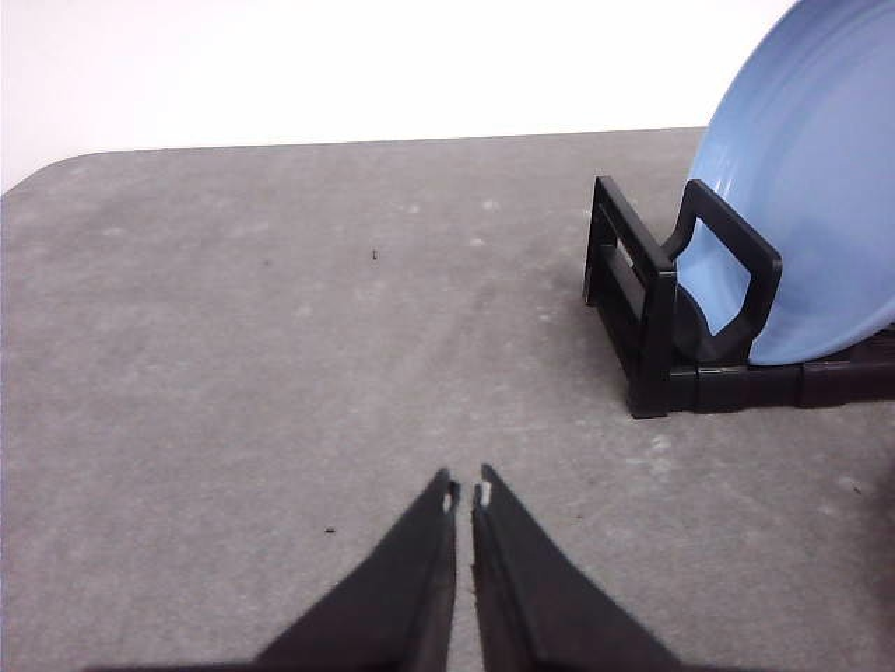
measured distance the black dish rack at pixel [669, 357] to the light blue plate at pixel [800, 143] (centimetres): 16.5
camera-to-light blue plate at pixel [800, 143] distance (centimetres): 35.9
